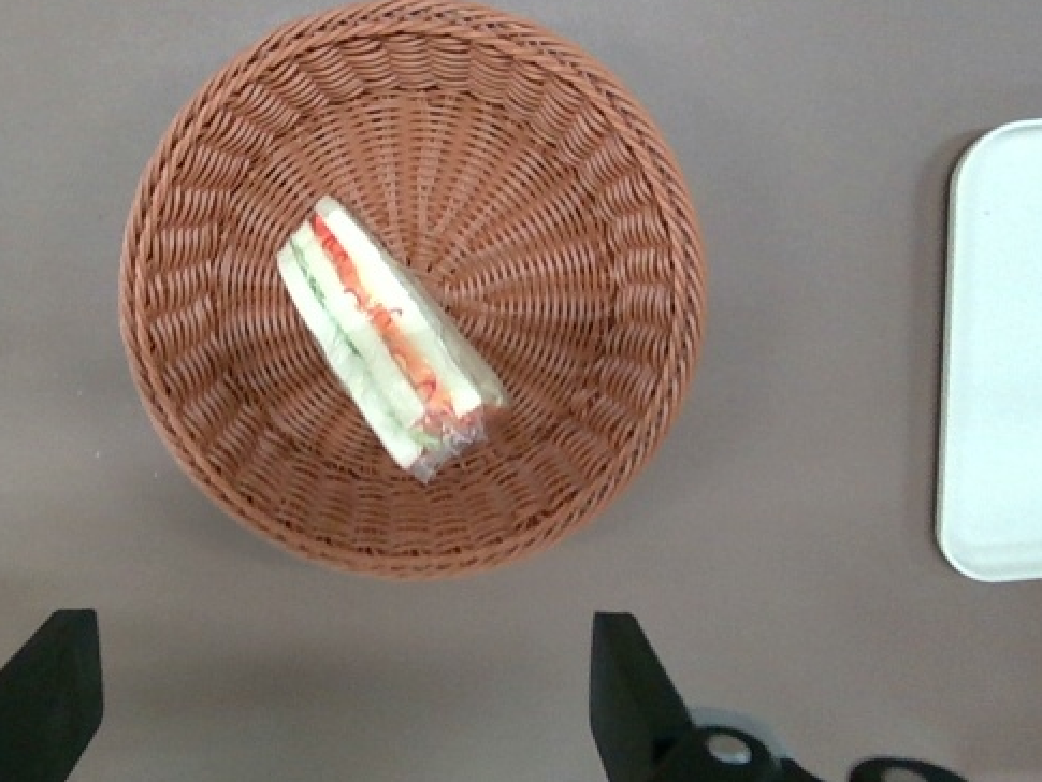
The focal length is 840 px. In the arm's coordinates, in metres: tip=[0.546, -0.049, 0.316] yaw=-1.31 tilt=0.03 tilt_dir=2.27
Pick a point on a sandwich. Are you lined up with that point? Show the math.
Sandwich: pixel (389, 342)
Going straight down, the gripper lands at: (394, 397)
Offset right in the picture ≈ -0.003 m
Offset up in the picture ≈ 0.020 m
Picture right, in the arm's axes = (cos(yaw), sin(yaw)) = (cos(-1.31), sin(-1.31)) = (0.258, -0.966)
Picture up, in the arm's axes = (-sin(yaw), cos(yaw)) = (0.966, 0.258)
Move = offset right * picture right + offset up * picture up = -0.003 * (0.258, -0.966) + 0.020 * (0.966, 0.258) = (0.019, 0.008) m
Goal = tip + move = (0.546, -0.049) + (0.019, 0.008) = (0.565, -0.041) m
Distance to move = sqrt(0.019^2 + 0.008^2) = 0.021 m
Lined up (within 0.02 m)? 0.021 >= 0.02, so no
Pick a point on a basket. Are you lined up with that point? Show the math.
Basket: pixel (583, 155)
Going straight down, the gripper lands at: (394, 397)
Offset right in the picture ≈ 0.094 m
Offset up in the picture ≈ 0.105 m
Picture right, in the arm's axes = (cos(yaw), sin(yaw)) = (cos(-1.31), sin(-1.31)) = (0.258, -0.966)
Picture up, in the arm's axes = (-sin(yaw), cos(yaw)) = (0.966, 0.258)
Move = offset right * picture right + offset up * picture up = 0.094 * (0.258, -0.966) + 0.105 * (0.966, 0.258) = (0.126, -0.064) m
Goal = tip + move = (0.546, -0.049) + (0.126, -0.064) = (0.672, -0.113) m
Distance to move = sqrt(0.126^2 + (-0.064)^2) = 0.141 m
Lined up (within 0.02 m)? 0.141 >= 0.02, so no
